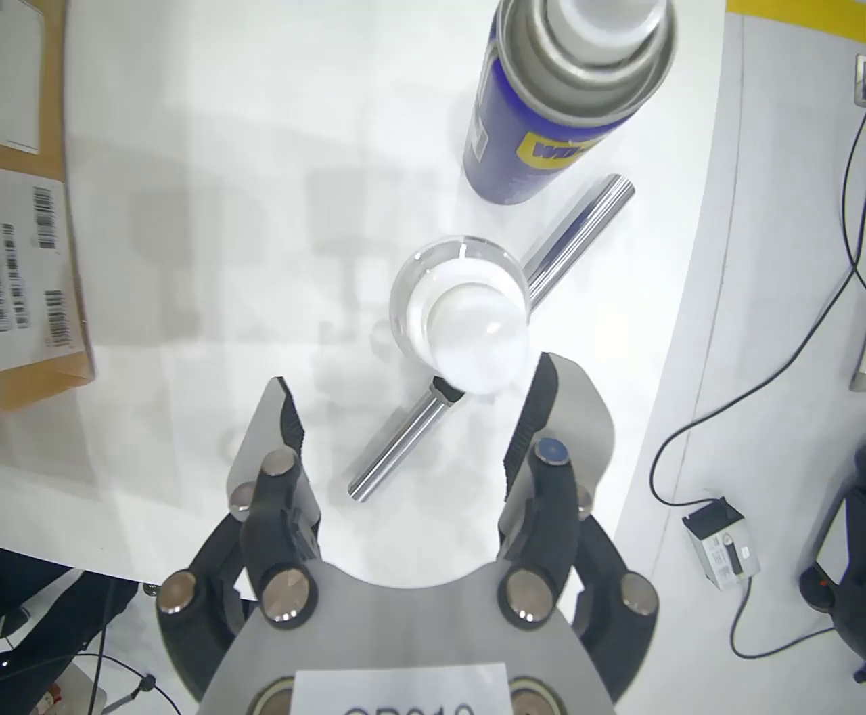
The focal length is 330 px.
The estimated width of the power adapter @ [720, 535] is 5 inches.
Between the shiny metal rod @ [603, 202] and the power adapter @ [720, 535], the one closer to the camera is the shiny metal rod.
The distance between the lens and the can @ [542, 107] is 3 inches.
